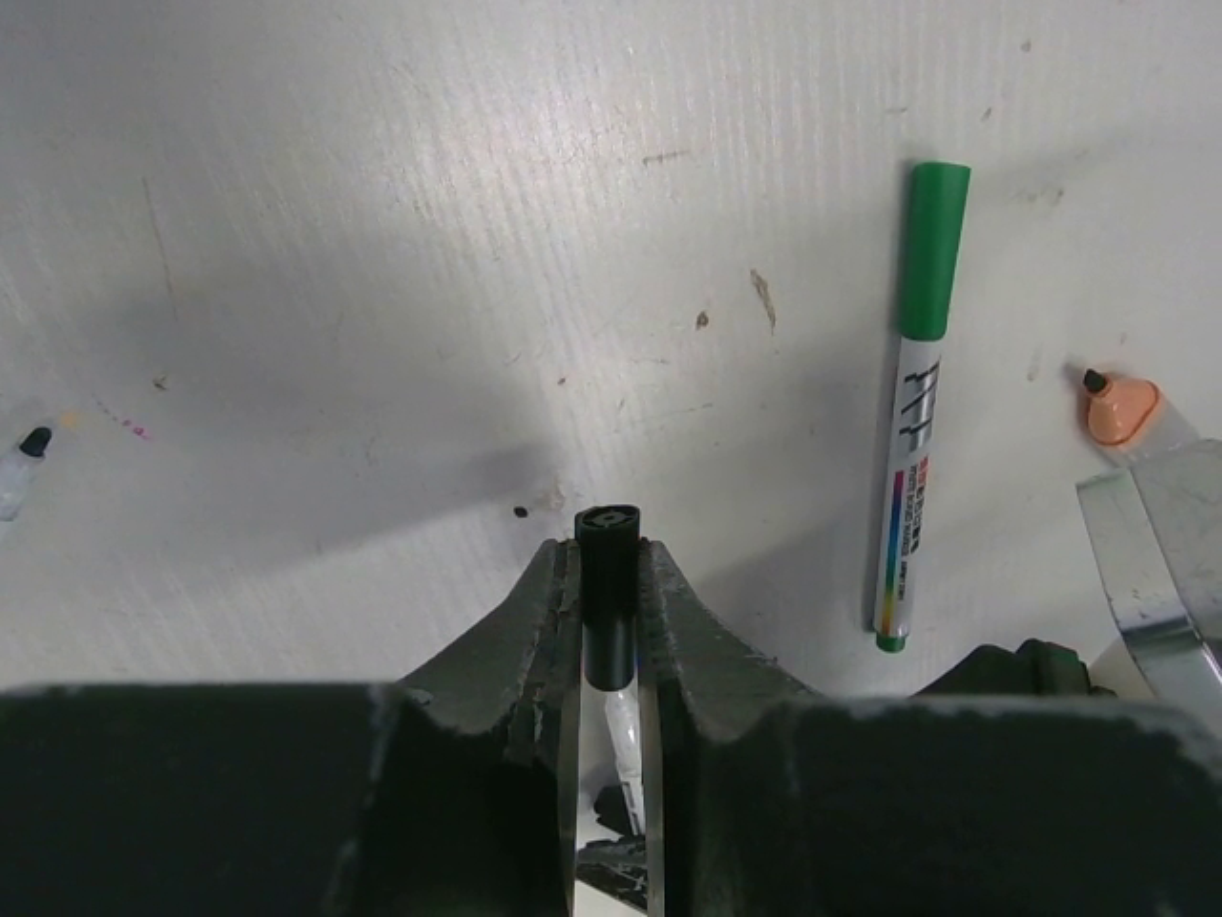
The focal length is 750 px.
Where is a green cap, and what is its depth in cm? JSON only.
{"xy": [940, 182], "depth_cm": 16.8}
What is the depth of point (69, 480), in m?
0.14
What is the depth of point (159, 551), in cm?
14.6
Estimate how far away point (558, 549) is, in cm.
13.6
